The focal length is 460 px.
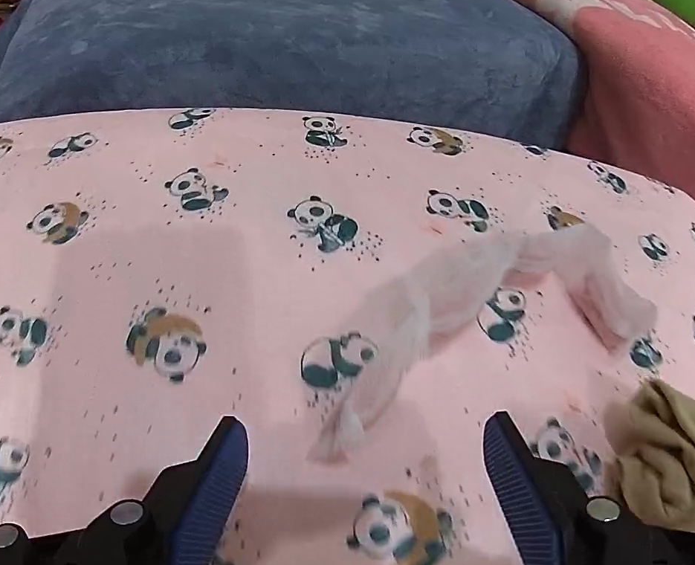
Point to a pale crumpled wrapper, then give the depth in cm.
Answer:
(464, 300), 17.7 cm

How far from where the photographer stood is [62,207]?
212 mm

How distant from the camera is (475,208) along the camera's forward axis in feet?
0.803

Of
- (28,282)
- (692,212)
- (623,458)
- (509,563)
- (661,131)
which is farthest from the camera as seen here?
(661,131)

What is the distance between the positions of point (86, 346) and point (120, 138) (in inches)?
5.72

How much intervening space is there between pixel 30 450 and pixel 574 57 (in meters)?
0.687

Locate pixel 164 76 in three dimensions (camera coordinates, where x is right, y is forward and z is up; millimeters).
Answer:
(-155, 337, 175)

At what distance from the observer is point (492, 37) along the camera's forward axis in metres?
0.475

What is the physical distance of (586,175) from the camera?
0.293 metres

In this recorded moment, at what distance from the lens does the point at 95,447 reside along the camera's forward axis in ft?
0.472

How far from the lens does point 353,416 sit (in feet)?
0.527

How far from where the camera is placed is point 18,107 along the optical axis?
11.45 inches

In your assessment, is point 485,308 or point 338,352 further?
point 485,308

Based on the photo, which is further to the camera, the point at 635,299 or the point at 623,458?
the point at 635,299

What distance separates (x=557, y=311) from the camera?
8.26 inches

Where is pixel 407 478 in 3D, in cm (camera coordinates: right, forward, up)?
(2.2, 15.4, -7.1)

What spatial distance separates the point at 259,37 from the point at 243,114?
14.6cm

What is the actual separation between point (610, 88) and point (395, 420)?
0.555 metres
